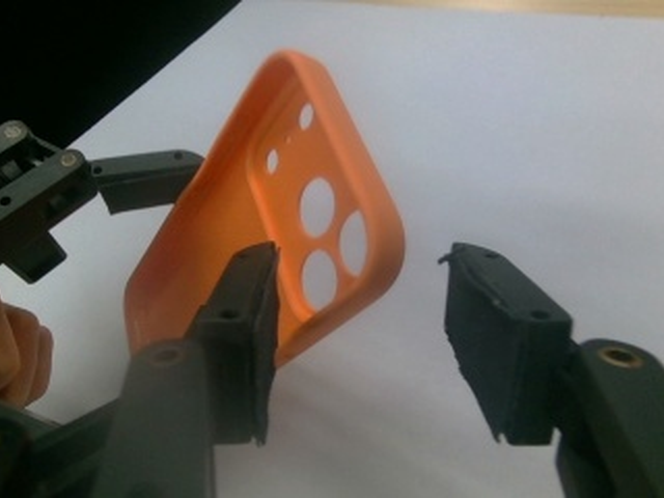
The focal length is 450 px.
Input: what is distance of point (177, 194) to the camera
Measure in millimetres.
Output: 169
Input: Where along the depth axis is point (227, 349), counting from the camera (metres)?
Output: 0.071
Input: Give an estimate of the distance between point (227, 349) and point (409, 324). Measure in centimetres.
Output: 16.7
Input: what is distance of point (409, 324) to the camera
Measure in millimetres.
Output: 227
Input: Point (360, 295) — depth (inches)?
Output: 4.1
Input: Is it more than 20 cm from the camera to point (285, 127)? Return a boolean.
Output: false
